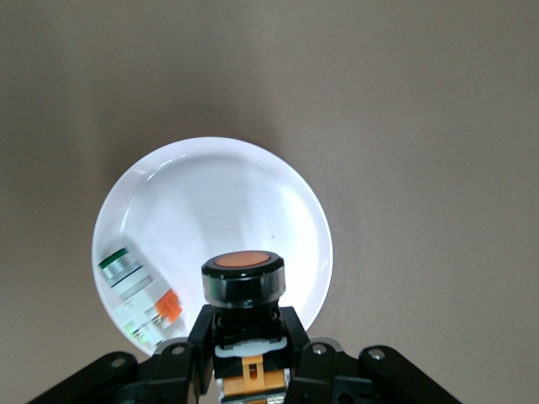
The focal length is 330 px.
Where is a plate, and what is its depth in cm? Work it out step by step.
Position in the image: (203, 198)
Edge pixels: (92, 259), (326, 220)
Apparent size = √((326 - 92)² + (259 - 220)²) = 237 px
True size ≈ 18.1 cm
Distance = focal length · true size / apparent size = 330 · 18.1 / 237 = 25.2 cm
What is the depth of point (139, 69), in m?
0.255
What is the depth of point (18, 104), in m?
0.257
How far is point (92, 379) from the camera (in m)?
0.100
